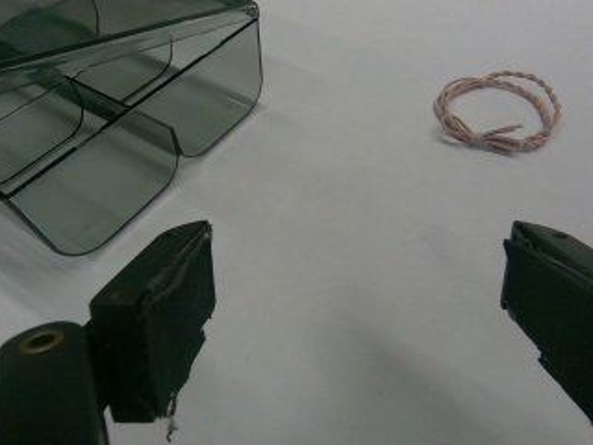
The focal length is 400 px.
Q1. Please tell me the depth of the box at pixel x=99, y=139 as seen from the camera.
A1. 5.4in

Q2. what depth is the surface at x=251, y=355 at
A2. 5.4in

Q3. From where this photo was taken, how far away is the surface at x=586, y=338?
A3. 2.7in

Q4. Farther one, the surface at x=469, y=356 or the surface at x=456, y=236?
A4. the surface at x=456, y=236

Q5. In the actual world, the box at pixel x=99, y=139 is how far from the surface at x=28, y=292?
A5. 2.6in

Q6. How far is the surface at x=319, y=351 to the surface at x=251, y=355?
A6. 0.9in

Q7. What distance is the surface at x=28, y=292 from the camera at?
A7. 6.1in

